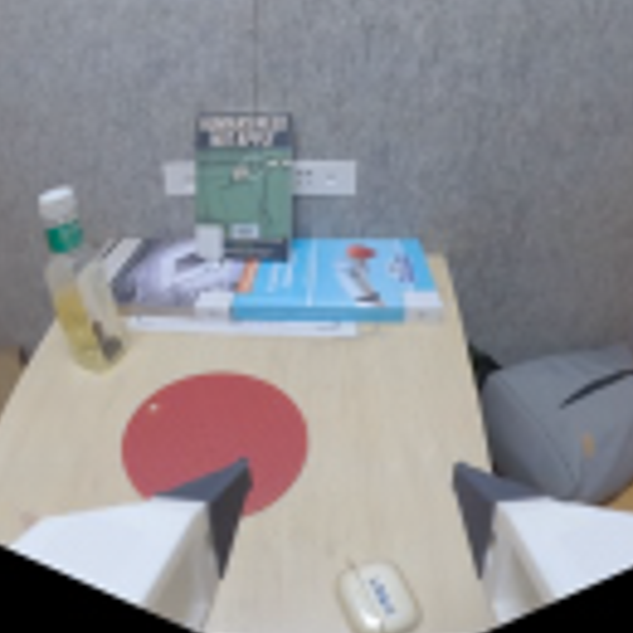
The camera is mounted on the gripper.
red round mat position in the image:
[216, 440]
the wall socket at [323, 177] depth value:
59.7 cm
